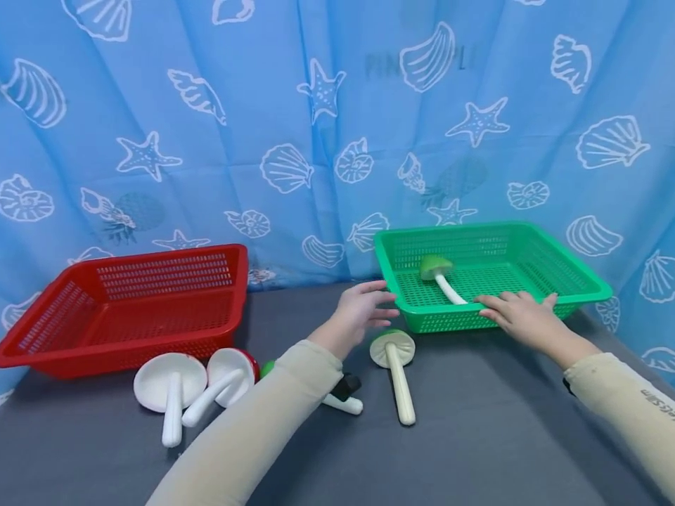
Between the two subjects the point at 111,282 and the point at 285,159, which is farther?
the point at 111,282

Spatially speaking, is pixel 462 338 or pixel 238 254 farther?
pixel 238 254

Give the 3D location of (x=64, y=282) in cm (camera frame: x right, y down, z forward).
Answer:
(-52.9, 6.4, 64.7)

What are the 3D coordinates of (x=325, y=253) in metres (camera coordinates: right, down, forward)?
(-0.023, 0.001, 0.677)

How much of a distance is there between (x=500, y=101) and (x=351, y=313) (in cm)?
45.8

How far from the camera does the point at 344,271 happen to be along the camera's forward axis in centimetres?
72.3

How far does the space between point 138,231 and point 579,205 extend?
866 mm

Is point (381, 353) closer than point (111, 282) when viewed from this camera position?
Yes

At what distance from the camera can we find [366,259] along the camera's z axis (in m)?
0.75

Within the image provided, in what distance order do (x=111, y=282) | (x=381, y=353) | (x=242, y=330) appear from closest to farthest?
(x=381, y=353) → (x=242, y=330) → (x=111, y=282)

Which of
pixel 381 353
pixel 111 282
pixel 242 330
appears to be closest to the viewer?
pixel 381 353

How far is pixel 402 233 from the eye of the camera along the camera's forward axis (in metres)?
0.72

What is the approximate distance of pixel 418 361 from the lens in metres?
0.55

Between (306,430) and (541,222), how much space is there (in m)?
0.62

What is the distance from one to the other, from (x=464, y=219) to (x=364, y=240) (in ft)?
0.73

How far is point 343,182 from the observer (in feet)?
2.00

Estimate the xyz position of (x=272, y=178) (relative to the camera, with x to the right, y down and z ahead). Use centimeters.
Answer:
(-11.6, -14.7, 59.1)

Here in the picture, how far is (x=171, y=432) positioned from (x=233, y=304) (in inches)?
8.07

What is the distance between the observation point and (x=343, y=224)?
67.8 cm

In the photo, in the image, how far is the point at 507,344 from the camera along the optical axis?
572 mm

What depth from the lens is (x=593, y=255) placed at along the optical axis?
0.65 m

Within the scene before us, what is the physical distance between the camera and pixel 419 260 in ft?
2.46

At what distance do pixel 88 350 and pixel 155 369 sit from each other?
112 mm
